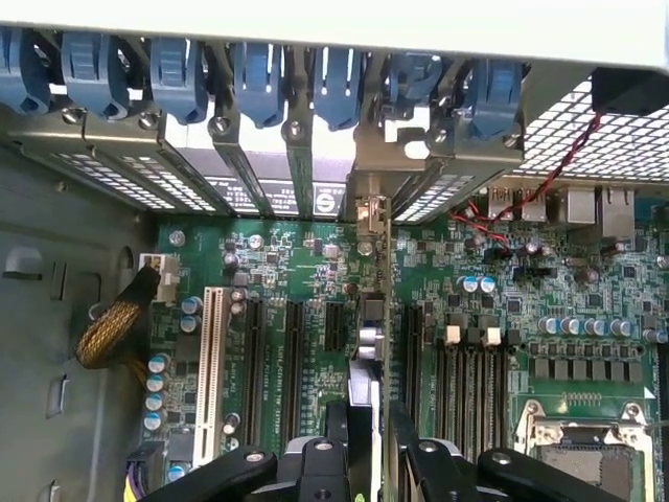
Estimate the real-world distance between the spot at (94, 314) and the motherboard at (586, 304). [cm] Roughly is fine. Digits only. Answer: 25
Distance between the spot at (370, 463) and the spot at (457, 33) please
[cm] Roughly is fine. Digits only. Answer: 11
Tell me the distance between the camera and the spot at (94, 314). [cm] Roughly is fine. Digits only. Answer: 17
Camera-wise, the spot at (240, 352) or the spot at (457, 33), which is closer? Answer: spot at (457, 33)
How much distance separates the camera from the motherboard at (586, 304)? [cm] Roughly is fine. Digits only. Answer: 23
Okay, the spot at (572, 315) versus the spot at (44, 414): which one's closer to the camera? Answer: spot at (44, 414)
